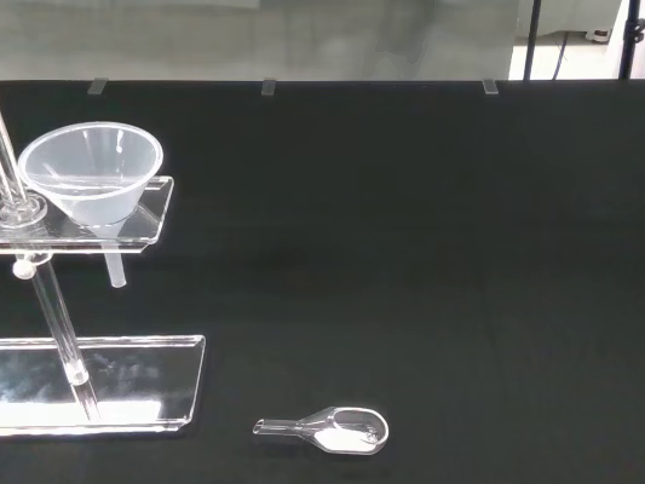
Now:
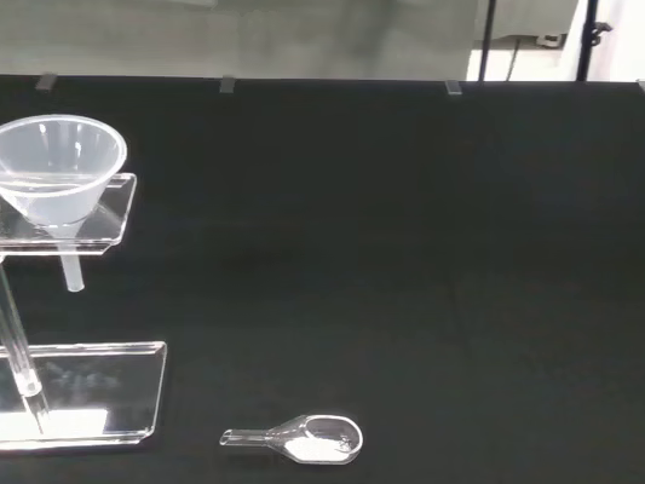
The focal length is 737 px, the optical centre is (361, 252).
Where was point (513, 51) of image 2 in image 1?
[561, 46]
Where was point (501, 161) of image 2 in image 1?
[536, 160]
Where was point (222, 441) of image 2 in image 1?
[255, 429]
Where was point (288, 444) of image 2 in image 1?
[317, 434]
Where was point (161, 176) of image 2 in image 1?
[203, 176]
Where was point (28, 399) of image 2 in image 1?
[76, 388]
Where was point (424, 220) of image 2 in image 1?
[456, 219]
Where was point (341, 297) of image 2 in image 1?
[372, 294]
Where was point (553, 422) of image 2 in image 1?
[577, 419]
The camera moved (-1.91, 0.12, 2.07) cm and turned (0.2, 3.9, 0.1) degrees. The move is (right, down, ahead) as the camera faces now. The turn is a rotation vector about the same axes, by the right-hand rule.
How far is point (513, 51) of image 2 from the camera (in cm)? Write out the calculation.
Same point in image 1: (561, 46)
Lens distortion: small
Corrected for the turn = (561, 46) rotated by (-0.2, -3.9, -0.1) degrees = (508, 52)
Disparity in x = 508 - 513 = -5 px, too small to triangulate
Depth by eye ~ 244.4 cm
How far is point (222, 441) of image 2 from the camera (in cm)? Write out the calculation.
Same point in image 1: (255, 429)
Lens distortion: small
Corrected for the turn = (255, 429) rotated by (-0.2, -3.9, -0.1) degrees = (203, 434)
Disparity in x = 203 - 222 = -19 px
Pixels from centre = 203 - 361 = -158 px
Depth = (focal length * move right - pixels from centre * move ahead) / disparity = (737 * (-1.91) - (-158) * 2.07) / (-19) = (-1407.67 - (-327.06)) / (-19) = -1080.61 / (-19) = 56.9 cm
